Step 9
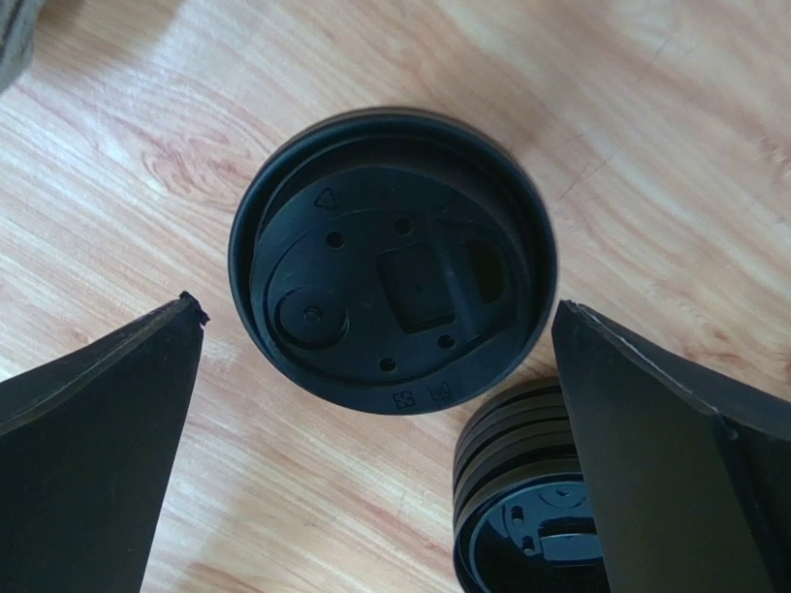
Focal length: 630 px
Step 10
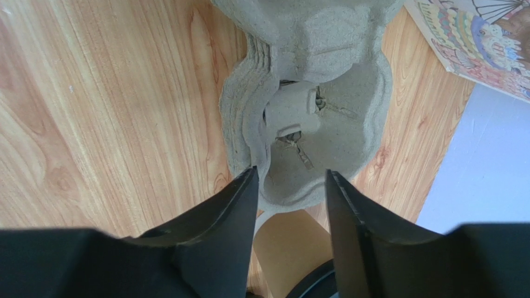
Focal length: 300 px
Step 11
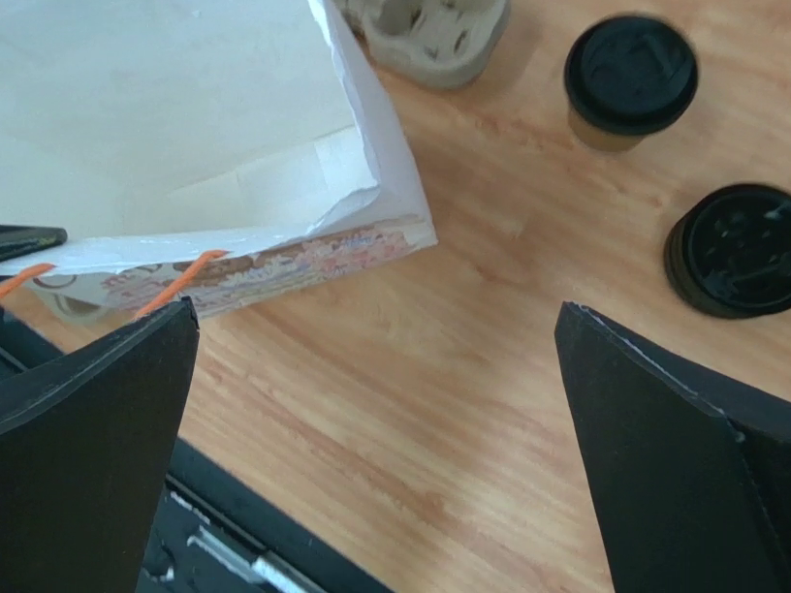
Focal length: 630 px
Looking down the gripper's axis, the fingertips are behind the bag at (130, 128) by 207mm.
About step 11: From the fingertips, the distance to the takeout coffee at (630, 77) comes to 346mm.
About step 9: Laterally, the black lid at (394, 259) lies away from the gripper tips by 5mm to the right.
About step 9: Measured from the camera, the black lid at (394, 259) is 155mm away.
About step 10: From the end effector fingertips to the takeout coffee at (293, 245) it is 132mm.
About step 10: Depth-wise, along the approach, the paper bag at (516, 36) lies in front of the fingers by 73mm.
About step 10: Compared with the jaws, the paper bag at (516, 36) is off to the right.
